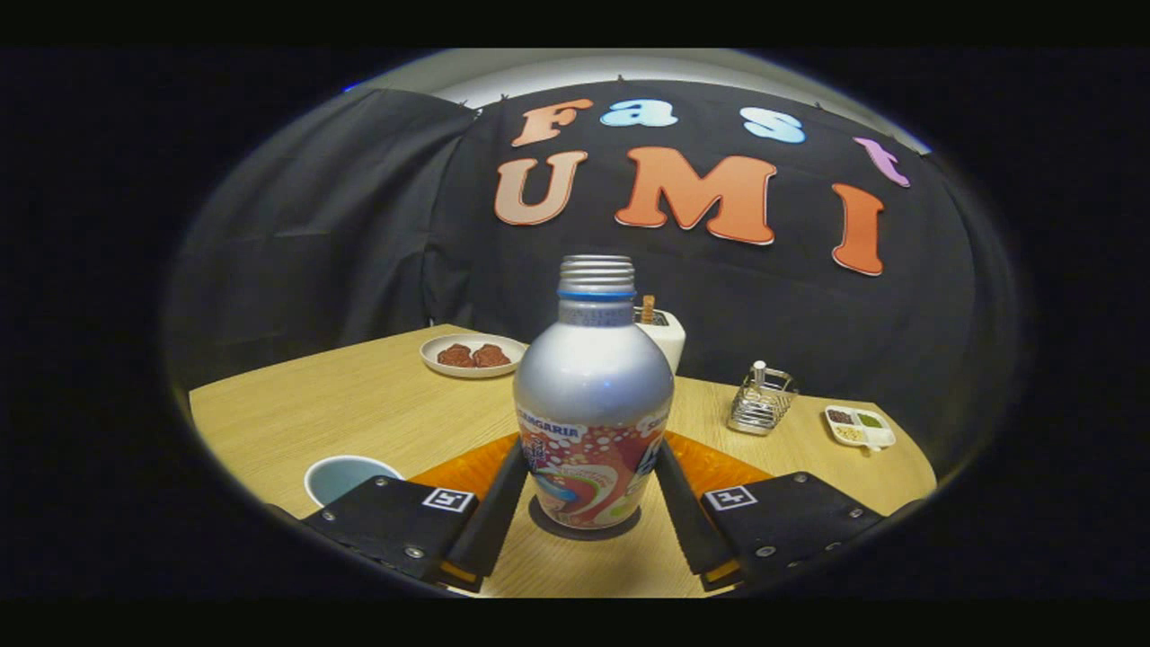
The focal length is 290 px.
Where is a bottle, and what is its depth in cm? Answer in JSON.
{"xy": [594, 404], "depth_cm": 9.5}
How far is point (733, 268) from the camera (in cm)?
59.0
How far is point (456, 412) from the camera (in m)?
0.341
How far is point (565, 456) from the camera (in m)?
0.104
